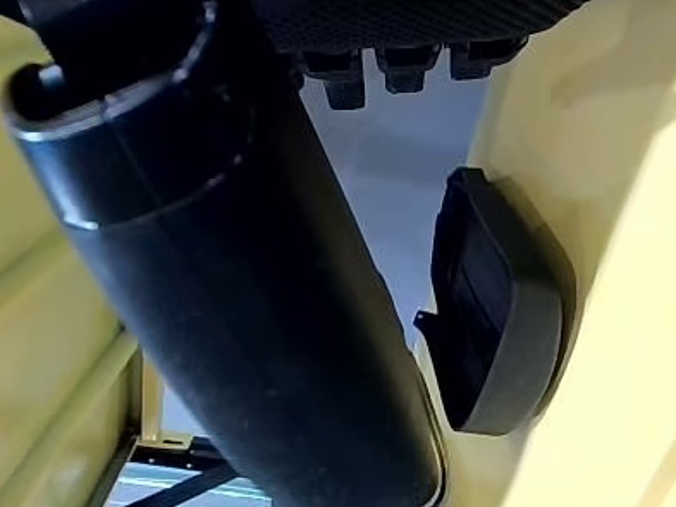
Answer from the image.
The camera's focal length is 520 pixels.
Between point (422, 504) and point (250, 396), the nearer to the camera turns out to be point (250, 396).
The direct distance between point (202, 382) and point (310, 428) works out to 1.9 cm.
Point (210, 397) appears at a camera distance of 8.0 cm.
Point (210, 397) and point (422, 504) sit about 5.2 cm from each other.
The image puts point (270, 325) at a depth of 7.2 cm.
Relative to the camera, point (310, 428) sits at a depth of 8.4 cm.
